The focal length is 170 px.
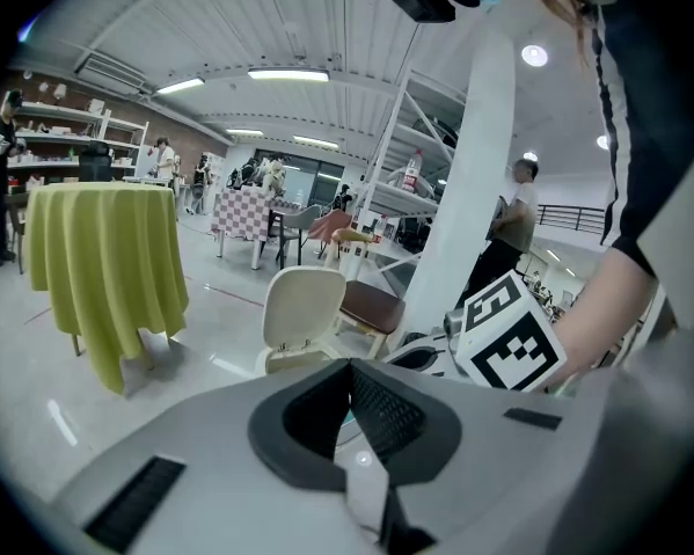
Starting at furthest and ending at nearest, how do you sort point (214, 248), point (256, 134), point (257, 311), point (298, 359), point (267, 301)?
point (256, 134) > point (214, 248) > point (257, 311) > point (298, 359) > point (267, 301)

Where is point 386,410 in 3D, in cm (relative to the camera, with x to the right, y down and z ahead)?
(2.0, 6.6, 7.4)

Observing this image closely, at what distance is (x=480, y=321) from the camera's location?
11.7cm

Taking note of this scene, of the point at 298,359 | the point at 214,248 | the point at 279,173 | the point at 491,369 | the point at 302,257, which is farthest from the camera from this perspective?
the point at 302,257

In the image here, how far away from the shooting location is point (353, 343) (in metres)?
1.145

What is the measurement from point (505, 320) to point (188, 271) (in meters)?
1.904

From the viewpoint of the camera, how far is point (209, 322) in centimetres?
87.2

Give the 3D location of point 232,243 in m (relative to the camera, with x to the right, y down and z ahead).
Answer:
(-1.661, -0.486, 2.260)

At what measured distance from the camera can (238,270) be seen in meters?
1.591

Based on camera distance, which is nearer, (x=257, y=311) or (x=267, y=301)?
(x=267, y=301)

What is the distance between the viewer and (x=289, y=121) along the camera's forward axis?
132.91 inches

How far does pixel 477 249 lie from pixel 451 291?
29.3cm

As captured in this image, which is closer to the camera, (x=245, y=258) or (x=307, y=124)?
(x=245, y=258)

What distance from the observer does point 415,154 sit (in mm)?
1022

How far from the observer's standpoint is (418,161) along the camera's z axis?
1.019 m

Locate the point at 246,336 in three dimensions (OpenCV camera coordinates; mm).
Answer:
(-576, 340, 900)

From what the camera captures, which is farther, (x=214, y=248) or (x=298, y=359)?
(x=214, y=248)

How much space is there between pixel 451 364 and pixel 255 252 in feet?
6.103

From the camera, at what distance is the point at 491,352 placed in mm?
94

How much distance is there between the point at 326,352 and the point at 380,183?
98.8cm

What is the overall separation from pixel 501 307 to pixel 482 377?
0.052 m

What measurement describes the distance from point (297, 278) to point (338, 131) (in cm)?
472.6

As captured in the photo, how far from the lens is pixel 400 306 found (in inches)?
34.53
